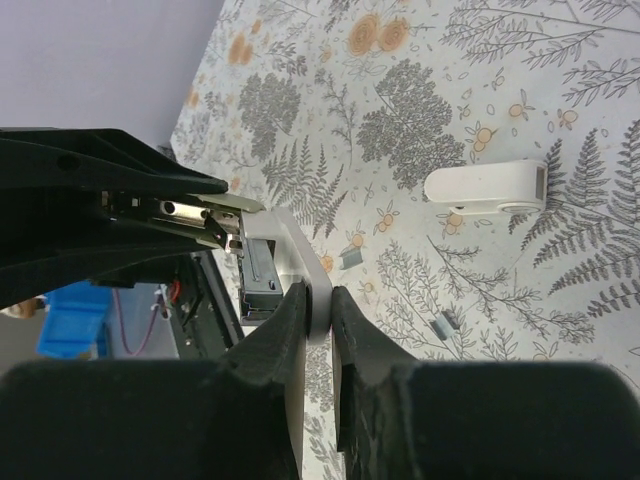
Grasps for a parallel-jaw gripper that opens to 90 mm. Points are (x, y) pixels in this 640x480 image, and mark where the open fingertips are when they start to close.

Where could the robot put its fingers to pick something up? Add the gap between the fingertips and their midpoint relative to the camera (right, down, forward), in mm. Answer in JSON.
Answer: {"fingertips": [[494, 230], [495, 158]], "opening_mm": 46, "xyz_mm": [108, -32, 246]}

